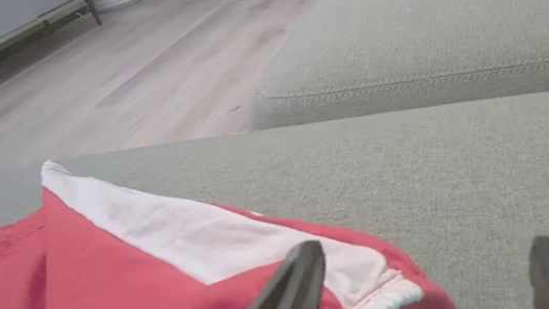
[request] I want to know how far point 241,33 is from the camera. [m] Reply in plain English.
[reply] The camera sees point 241,33 at a depth of 2.21 m.
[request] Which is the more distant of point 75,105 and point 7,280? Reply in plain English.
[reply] Comparing how far point 75,105 and point 7,280 are from the camera, the farther is point 75,105.
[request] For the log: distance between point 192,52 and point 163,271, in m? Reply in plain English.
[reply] Point 163,271 lies at a distance from point 192,52 of about 1.98 m.
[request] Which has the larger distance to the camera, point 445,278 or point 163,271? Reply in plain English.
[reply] Of point 445,278 and point 163,271, the one sitting further away is point 163,271.
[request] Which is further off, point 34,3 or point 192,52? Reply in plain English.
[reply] Between point 34,3 and point 192,52, the greater distance from the camera belongs to point 34,3.
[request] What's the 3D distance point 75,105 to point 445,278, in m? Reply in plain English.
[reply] Point 75,105 and point 445,278 sit about 1.93 m from each other.
